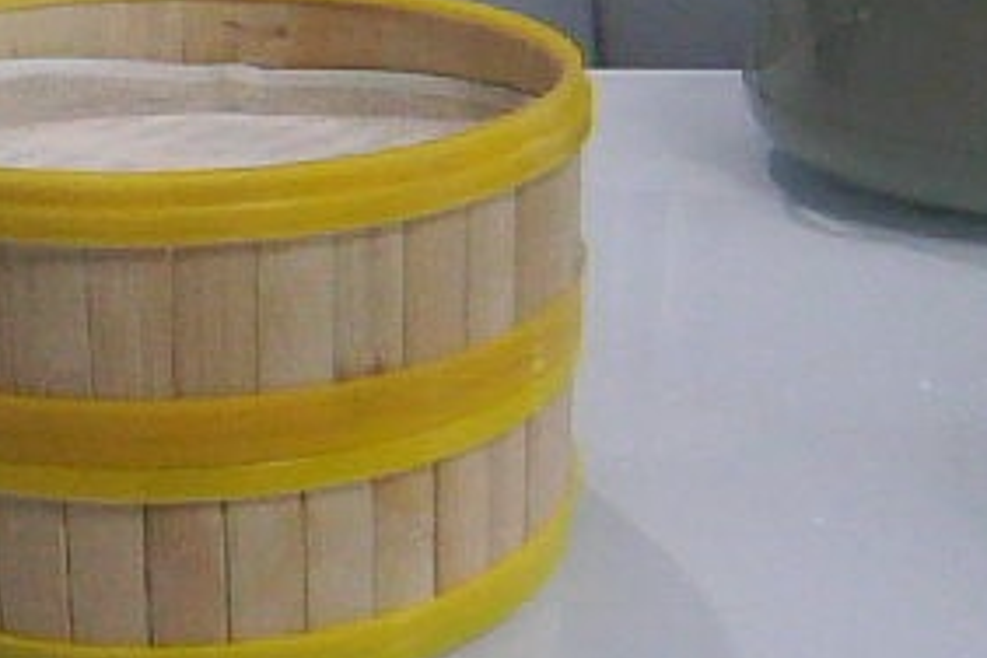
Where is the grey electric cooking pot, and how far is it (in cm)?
(936, 50), 66.5 cm
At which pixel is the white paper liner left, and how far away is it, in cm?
(61, 110), 54.1 cm
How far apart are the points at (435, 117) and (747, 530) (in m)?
0.154
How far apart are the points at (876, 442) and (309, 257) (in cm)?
24.9
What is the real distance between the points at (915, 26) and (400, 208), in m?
0.382
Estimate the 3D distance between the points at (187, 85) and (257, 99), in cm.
2.4
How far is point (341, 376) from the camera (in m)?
0.381
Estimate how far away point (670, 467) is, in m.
0.520
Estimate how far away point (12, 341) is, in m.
0.372
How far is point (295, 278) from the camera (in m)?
0.369
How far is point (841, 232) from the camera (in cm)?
71.3
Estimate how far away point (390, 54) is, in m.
0.538
